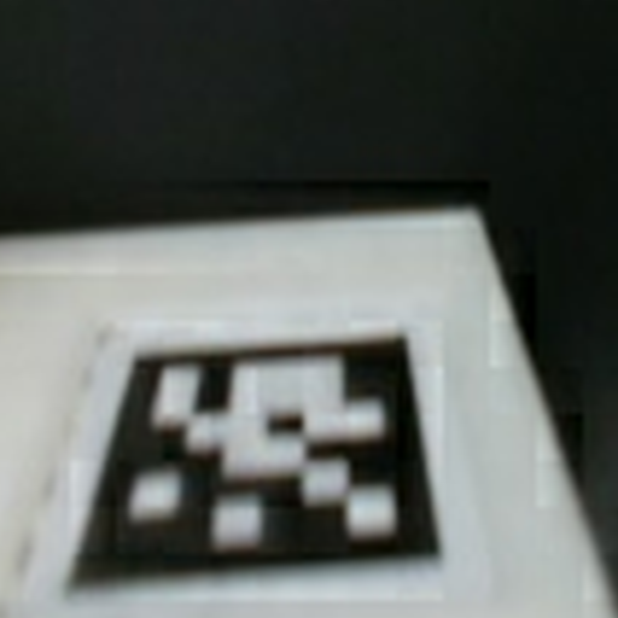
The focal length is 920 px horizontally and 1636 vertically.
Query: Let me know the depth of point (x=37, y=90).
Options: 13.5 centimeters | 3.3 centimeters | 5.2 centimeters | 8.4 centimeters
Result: 8.4 centimeters
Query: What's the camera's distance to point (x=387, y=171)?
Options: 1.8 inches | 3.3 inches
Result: 3.3 inches
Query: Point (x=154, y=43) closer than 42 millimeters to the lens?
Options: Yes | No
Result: No
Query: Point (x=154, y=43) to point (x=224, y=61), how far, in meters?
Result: 0.006 meters
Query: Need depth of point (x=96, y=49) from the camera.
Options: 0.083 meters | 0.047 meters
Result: 0.083 meters
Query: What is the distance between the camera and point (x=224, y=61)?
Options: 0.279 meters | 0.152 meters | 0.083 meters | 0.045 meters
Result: 0.083 meters
